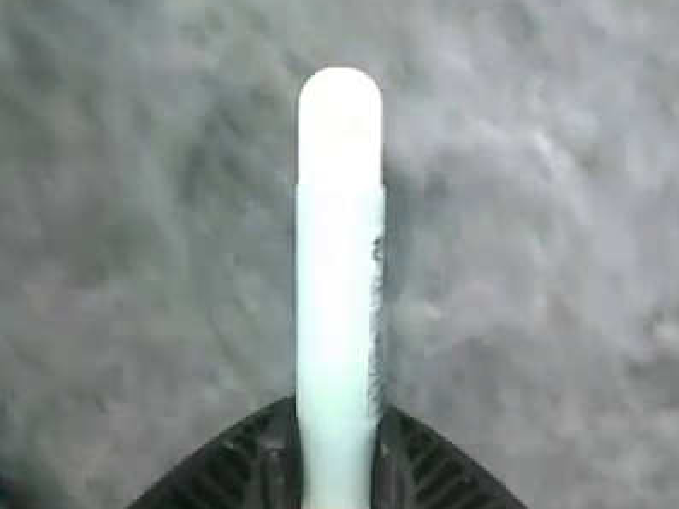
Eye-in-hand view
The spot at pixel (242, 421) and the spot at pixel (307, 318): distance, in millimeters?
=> 20 mm
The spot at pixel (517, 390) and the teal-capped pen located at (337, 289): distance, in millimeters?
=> 34 mm
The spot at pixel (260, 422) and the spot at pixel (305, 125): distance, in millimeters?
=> 45 mm
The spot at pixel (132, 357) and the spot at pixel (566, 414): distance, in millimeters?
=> 69 mm
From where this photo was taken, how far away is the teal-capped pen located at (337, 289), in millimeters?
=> 110 mm
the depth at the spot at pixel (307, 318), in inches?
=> 4.5 in
